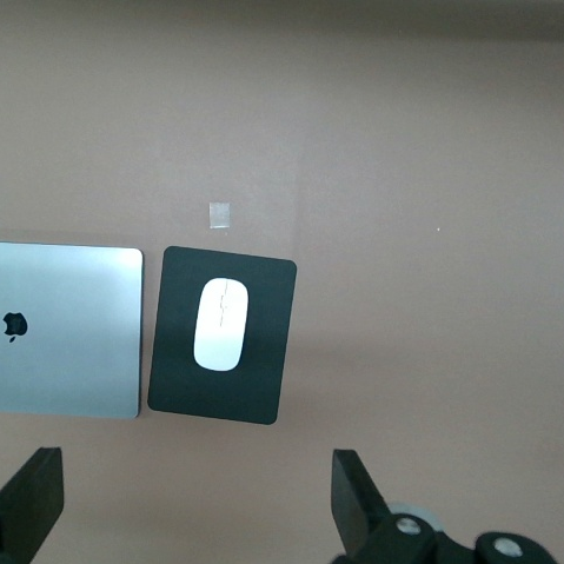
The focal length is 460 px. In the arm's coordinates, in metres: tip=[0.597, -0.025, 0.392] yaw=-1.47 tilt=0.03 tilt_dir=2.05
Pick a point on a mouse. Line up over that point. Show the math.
Mouse: pixel (221, 309)
Where the gripper would land: (229, 305)
Error right in the image ≈ -0.009 m
Error up in the image ≈ -0.004 m
Image right, in the arm's axes = (cos(yaw), sin(yaw)) = (cos(-1.47), sin(-1.47)) = (0.101, -0.995)
Image up, in the arm's axes = (-sin(yaw), cos(yaw)) = (0.995, 0.101)
Move = error right × image right + error up × image up = -0.009 × (0.101, -0.995) + (-0.004) × (0.995, 0.101) = (-0.005, 0.009) m
Goal = tip + move = (0.597, -0.025) + (-0.005, 0.009) = (0.592, -0.016) m
Distance to move = √((-0.005)² + 0.009²) = 0.010 m
Lined up before moving (within 0.02 m)? 0.010 < 0.02, so yes
